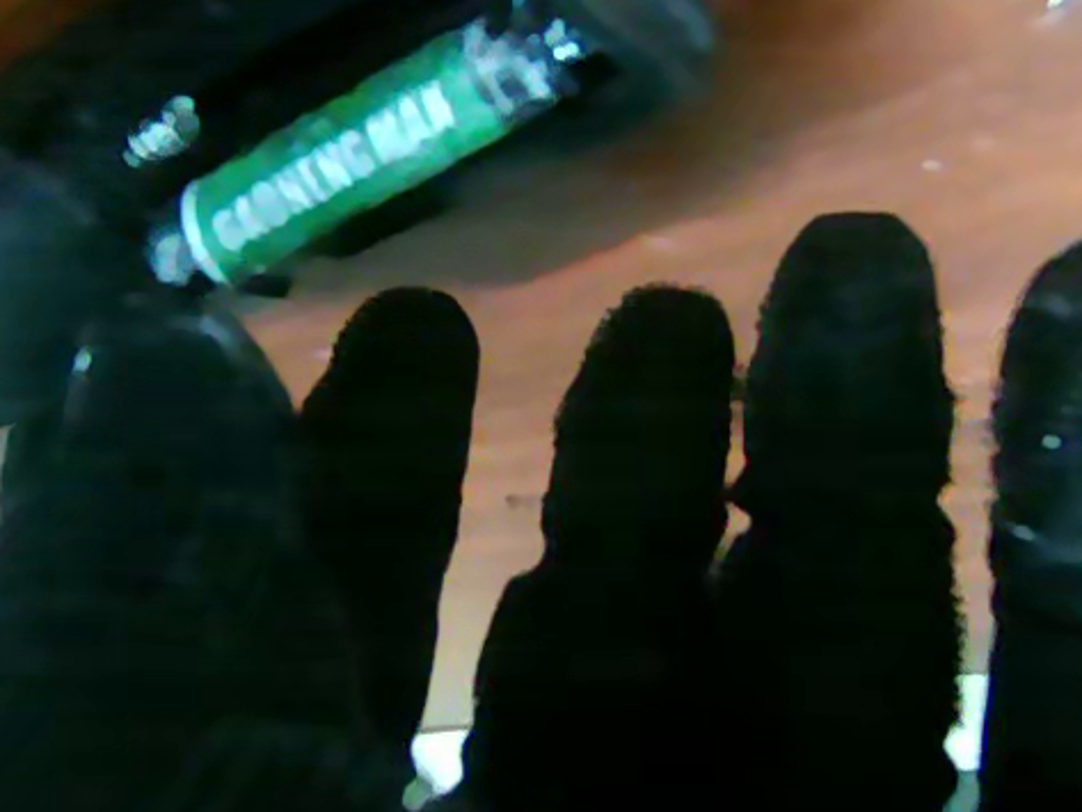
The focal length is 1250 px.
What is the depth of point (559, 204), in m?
0.149
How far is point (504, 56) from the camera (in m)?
0.108
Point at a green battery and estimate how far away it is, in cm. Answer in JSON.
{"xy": [486, 74], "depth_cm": 10.9}
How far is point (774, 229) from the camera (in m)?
0.155
